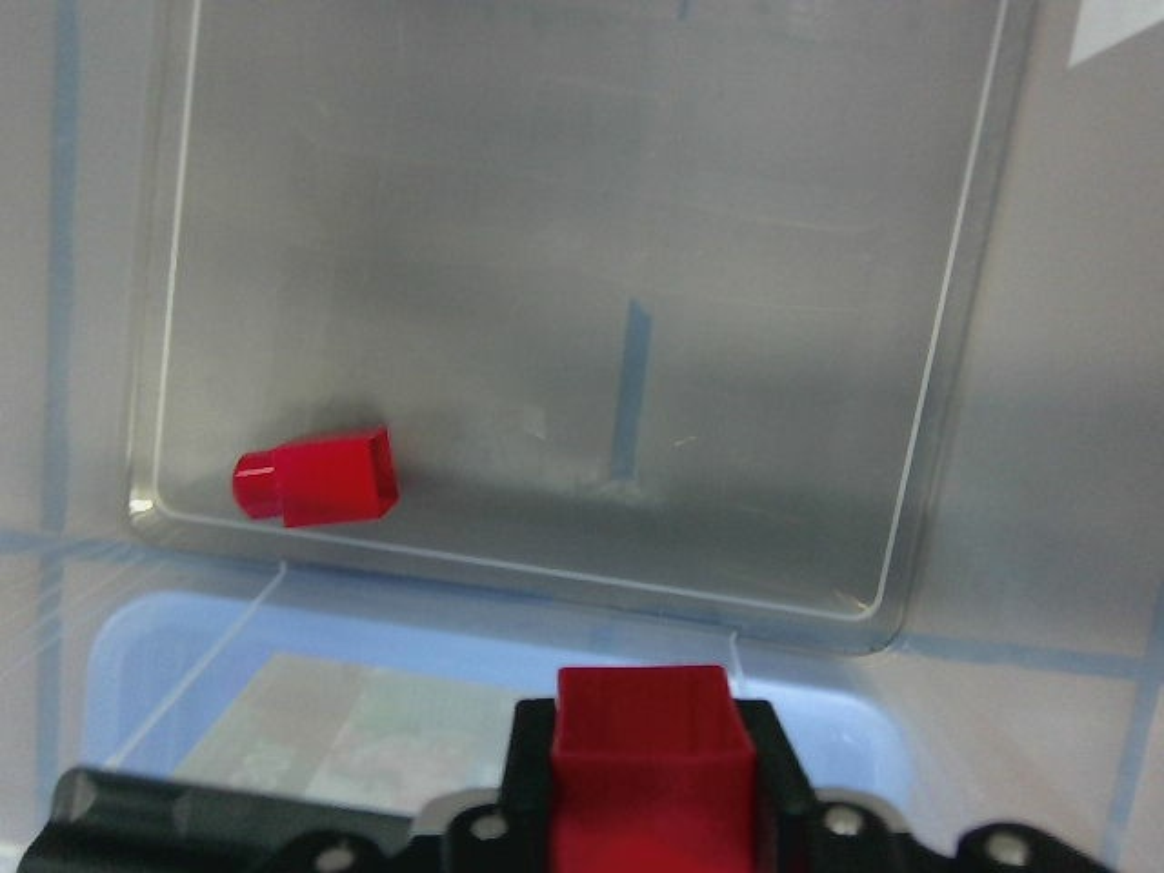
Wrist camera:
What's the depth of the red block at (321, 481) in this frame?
31.2 cm
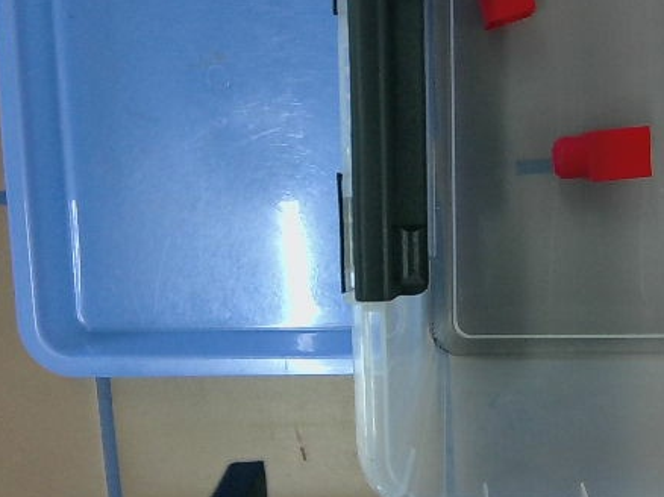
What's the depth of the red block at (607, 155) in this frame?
42.8 cm
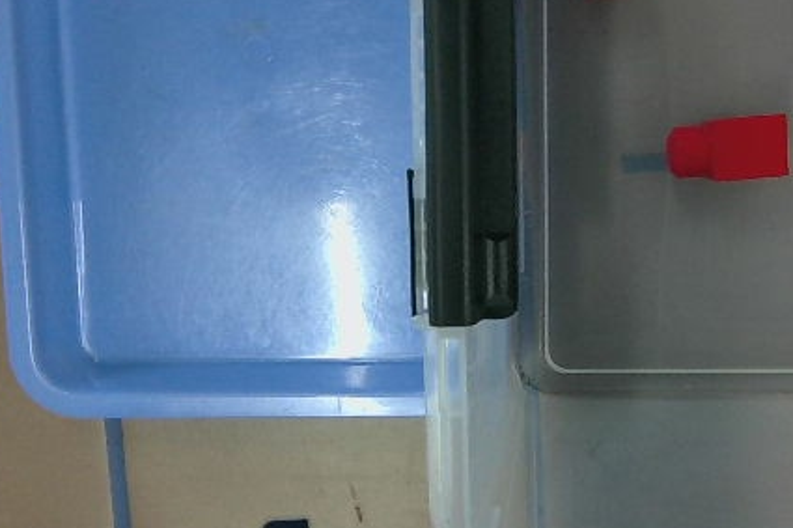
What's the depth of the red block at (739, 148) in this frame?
43.0 cm
